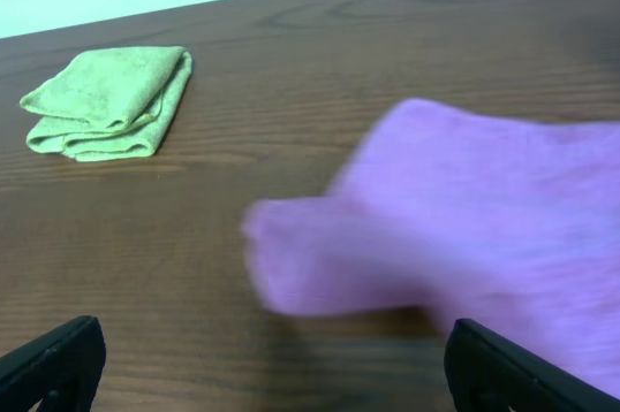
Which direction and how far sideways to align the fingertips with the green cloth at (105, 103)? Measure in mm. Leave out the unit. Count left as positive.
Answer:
+159
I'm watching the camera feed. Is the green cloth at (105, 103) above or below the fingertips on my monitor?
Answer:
above
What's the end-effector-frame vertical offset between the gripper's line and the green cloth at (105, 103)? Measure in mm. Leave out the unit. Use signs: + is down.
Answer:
-4
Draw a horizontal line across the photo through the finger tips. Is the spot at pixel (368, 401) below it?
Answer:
yes
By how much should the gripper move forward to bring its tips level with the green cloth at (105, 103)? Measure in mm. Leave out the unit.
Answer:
292
